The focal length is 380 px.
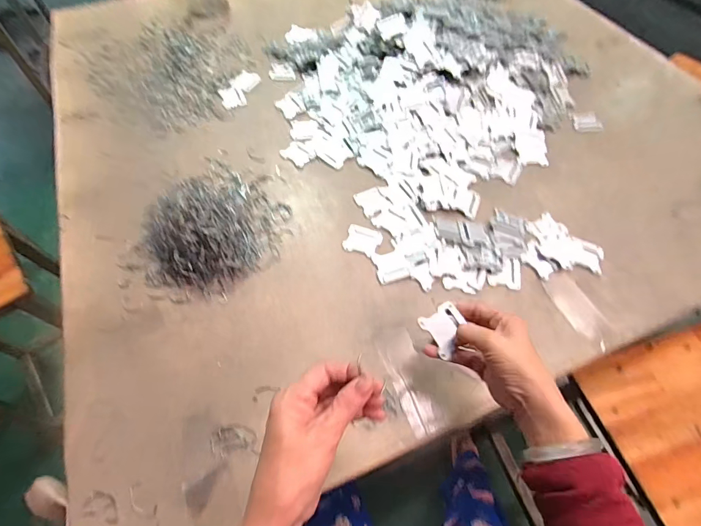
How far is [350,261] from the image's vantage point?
0.560 meters

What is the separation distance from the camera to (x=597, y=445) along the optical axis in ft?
1.020

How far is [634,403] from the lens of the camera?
0.603 metres

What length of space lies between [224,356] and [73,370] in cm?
18.8

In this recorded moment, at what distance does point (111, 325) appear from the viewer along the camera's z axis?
506 millimetres

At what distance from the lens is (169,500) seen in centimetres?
40.4

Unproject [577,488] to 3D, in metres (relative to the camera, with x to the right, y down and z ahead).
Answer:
(0.173, 0.172, 0.292)

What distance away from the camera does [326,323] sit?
51.3 centimetres

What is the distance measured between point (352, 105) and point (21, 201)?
185.8 centimetres

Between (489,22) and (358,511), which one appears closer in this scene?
(358,511)

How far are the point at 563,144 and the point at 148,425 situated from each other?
2.505 feet

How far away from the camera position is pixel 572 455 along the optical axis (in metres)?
0.308

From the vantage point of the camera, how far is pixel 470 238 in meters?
0.562

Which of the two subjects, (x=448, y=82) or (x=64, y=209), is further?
(x=448, y=82)

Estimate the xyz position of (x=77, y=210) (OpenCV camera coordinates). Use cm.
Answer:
(-43.5, -8.3, 61.0)

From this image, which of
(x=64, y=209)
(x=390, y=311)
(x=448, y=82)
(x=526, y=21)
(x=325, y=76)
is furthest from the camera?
(x=526, y=21)

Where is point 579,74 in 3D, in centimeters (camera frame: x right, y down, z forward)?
(46.1, -37.8, 77.0)

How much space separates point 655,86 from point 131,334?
3.466ft

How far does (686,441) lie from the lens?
574mm

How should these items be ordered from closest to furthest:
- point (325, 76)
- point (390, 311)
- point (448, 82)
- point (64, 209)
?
point (390, 311)
point (64, 209)
point (448, 82)
point (325, 76)

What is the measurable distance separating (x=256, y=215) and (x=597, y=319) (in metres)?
0.503

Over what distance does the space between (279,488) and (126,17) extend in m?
1.106

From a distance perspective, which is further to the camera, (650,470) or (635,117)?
(635,117)
